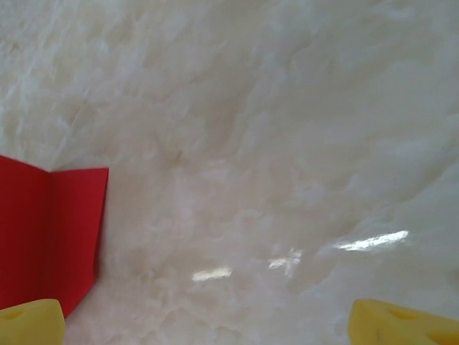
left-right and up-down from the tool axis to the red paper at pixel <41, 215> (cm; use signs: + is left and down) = (15.0, 7.0)
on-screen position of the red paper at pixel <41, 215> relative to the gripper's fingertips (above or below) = above
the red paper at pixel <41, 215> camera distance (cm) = 28.9
